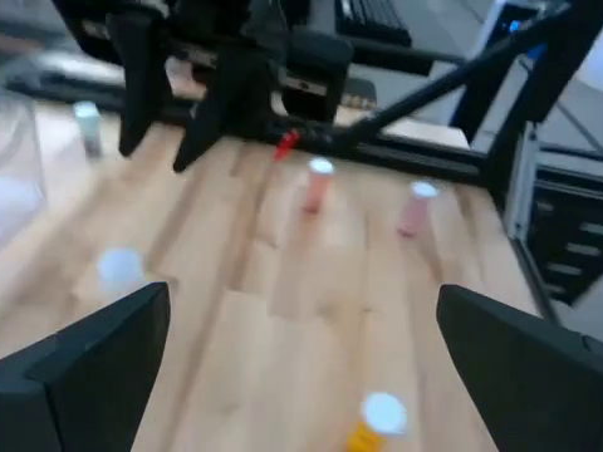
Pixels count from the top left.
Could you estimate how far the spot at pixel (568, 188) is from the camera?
~59.8 cm
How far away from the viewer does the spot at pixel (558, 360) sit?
~7.2 cm
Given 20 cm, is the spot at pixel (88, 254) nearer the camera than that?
no
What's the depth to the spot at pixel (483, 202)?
~57.6 cm
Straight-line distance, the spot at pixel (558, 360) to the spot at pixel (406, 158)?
~55.1 cm
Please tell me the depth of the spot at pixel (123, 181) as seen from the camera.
~47.6 cm
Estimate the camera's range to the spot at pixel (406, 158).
~59.9 cm
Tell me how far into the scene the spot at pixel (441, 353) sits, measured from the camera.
~37.3 cm
